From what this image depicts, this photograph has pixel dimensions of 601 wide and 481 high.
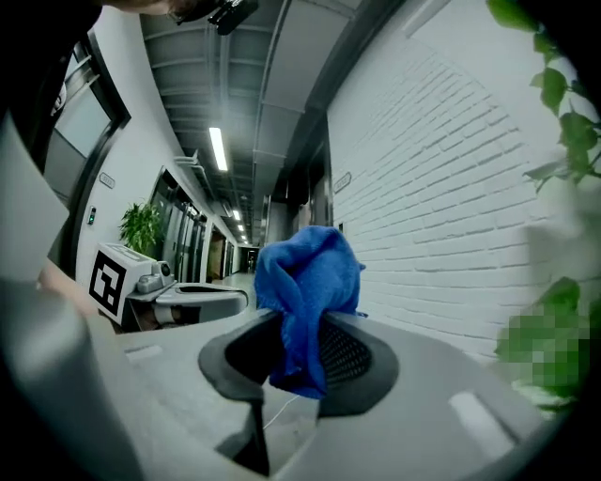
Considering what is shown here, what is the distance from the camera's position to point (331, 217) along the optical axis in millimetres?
1376

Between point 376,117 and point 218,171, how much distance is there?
3516 mm

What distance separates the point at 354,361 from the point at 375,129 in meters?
1.265

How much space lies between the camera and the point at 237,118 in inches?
69.89

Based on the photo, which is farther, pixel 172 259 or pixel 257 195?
pixel 257 195

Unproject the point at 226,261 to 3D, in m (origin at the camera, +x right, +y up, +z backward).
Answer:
(-2.352, -0.660, -4.099)

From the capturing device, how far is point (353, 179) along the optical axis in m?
1.074

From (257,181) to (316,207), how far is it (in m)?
1.825

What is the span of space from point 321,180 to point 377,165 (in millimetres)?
1274

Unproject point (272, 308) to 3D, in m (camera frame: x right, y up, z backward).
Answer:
(-0.021, -0.048, -0.093)

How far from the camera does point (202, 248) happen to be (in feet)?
12.817

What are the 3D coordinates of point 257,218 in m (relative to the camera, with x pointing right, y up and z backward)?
(-1.391, 0.691, -4.301)

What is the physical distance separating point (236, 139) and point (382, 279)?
121.28 inches

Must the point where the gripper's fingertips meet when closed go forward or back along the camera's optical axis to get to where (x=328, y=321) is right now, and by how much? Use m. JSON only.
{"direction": "back", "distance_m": 0.026}

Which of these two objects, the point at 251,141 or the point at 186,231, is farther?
the point at 186,231

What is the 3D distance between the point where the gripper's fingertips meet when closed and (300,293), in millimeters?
28

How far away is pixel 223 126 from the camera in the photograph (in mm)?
1877

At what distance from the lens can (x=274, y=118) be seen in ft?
5.184

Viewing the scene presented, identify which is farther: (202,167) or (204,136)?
(202,167)

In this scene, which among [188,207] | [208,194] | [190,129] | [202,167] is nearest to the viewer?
[190,129]

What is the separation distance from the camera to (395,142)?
26.27 inches

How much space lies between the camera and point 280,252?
3.93 inches

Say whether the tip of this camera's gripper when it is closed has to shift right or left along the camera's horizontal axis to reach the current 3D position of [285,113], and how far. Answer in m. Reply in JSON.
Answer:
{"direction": "left", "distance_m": 0.221}

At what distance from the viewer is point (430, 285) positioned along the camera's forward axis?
483 mm

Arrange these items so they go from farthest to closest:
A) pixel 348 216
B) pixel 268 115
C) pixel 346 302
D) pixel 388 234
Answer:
1. pixel 268 115
2. pixel 348 216
3. pixel 388 234
4. pixel 346 302

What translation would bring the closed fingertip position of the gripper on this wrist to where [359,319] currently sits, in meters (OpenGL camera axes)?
(0.042, 0.005, 0.030)

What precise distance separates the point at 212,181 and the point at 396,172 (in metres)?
4.159
